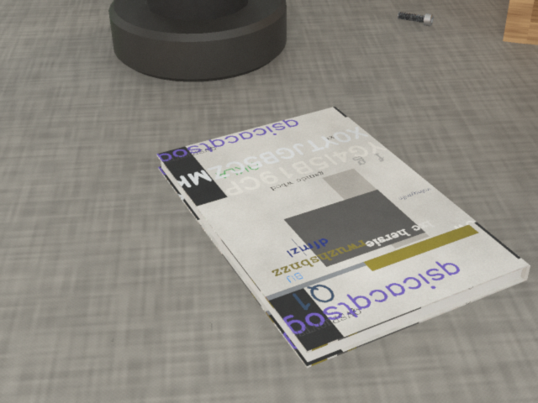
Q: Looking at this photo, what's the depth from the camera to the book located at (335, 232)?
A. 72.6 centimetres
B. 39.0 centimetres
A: B
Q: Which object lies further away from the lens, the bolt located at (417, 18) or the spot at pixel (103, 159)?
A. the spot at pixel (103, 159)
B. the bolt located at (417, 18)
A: B
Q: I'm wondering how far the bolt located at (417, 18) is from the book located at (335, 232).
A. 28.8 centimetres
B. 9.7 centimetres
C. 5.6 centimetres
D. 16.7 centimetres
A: A
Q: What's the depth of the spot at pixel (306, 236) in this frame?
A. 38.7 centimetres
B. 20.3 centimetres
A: A
